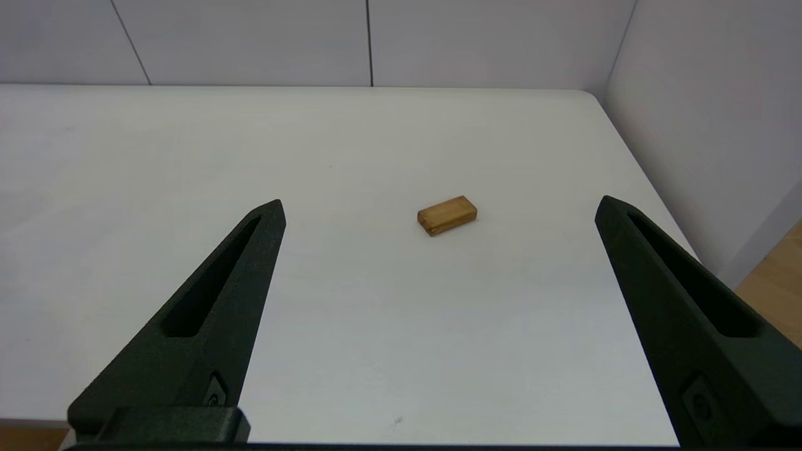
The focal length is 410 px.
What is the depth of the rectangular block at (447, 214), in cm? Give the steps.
Real size ≈ 6.4 cm
Edges: (421, 225), (473, 204)
Apparent size = sqrt((473 - 421)^2 + (225 - 204)^2) = 56 px
Distance from the camera = focal length * real size / apparent size = 410 * 6.4 / 56 = 46.9 cm
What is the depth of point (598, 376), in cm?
31.7
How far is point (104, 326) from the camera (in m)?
0.358
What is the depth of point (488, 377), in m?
0.318
